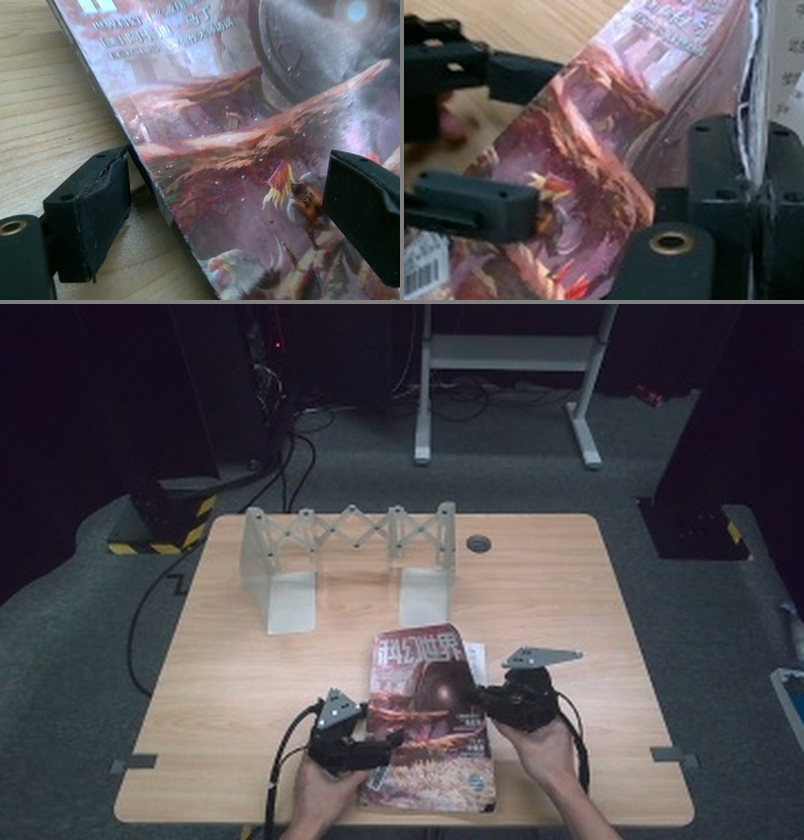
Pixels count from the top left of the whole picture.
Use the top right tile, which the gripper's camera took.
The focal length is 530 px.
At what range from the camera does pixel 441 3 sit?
1.148 feet

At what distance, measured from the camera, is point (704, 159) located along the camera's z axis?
0.303 ft

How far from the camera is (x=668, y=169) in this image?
0.174 metres

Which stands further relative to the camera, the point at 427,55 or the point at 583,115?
the point at 427,55

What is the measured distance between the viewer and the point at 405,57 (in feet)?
0.754

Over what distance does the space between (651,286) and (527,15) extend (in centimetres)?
25.8

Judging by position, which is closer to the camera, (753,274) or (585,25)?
(753,274)

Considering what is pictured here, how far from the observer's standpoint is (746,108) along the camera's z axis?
88mm

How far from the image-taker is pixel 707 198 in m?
0.079

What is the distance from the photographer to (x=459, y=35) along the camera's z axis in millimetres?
256

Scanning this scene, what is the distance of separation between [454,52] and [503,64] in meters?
0.020

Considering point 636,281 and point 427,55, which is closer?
point 636,281

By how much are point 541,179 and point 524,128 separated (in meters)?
0.024

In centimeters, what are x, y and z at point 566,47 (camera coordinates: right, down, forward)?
(-1.8, -5.1, 27.2)

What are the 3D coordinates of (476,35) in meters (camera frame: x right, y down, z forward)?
(-0.070, -0.065, 0.313)

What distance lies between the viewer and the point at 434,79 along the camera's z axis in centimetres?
23.7

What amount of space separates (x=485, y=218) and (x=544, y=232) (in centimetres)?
2.1
